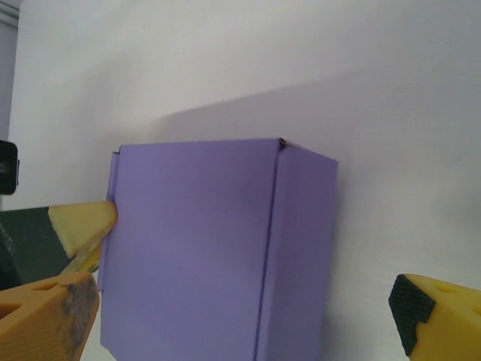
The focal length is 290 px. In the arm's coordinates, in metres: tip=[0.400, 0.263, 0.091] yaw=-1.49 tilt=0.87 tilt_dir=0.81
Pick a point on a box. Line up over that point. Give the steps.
Box: pixel (204, 249)
Where the gripper would land: (291, 278)
Error right in the picture ≈ -0.042 m
Error up in the picture ≈ 0.010 m
Picture right, in the arm's axes = (cos(yaw), sin(yaw)) = (cos(-1.49), sin(-1.49)) = (0.081, -0.997)
Picture up, in the arm's axes = (-sin(yaw), cos(yaw)) = (0.997, 0.081)
Move = error right × picture right + error up × picture up = -0.042 × (0.081, -0.997) + 0.010 × (0.997, 0.081) = (0.007, 0.043) m
Goal = tip + move = (0.400, 0.263) + (0.007, 0.043) = (0.407, 0.306) m
Distance to move = √(0.007² + 0.043²) = 0.044 m
Lined up already (within 0.02 m)? 0.044 ≥ 0.02, so no
